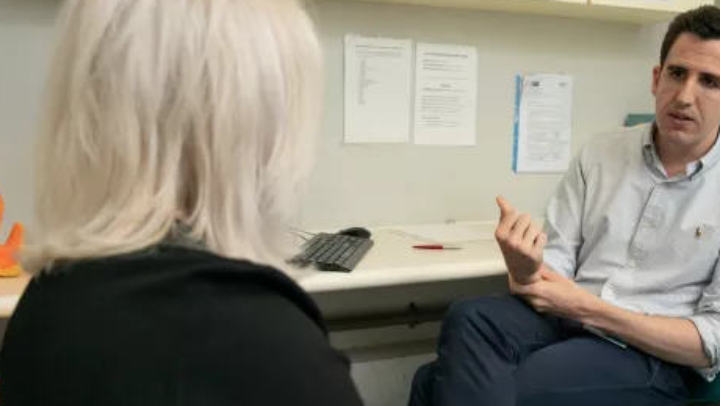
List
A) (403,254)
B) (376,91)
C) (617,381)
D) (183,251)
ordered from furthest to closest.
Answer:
(376,91)
(403,254)
(617,381)
(183,251)

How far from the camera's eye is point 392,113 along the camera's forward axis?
2305mm

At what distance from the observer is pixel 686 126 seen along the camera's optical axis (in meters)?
1.67

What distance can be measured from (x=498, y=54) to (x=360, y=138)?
57cm

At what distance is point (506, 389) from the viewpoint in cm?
143

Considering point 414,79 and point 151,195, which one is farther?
point 414,79

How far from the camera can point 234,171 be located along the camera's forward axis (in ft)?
2.39

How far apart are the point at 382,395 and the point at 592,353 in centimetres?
92

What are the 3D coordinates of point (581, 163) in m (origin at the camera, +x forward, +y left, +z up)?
(1.85, -0.54, 0.10)

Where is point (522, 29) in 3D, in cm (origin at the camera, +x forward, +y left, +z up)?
(249, -54, 57)

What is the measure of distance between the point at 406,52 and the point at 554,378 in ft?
3.85

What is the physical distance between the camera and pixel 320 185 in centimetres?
225

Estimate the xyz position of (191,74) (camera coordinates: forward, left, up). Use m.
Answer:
(0.69, 0.16, 0.12)

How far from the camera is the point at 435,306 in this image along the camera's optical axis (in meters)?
2.45

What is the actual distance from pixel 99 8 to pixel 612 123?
2.31m

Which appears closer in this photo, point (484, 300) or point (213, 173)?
point (213, 173)

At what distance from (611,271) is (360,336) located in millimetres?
873

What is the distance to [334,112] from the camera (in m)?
2.23

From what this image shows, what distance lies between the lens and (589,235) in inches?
70.5

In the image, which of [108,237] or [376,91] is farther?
[376,91]

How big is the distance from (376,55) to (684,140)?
0.94 metres

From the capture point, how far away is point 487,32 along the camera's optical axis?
2.44 meters

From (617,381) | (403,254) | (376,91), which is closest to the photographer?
(617,381)
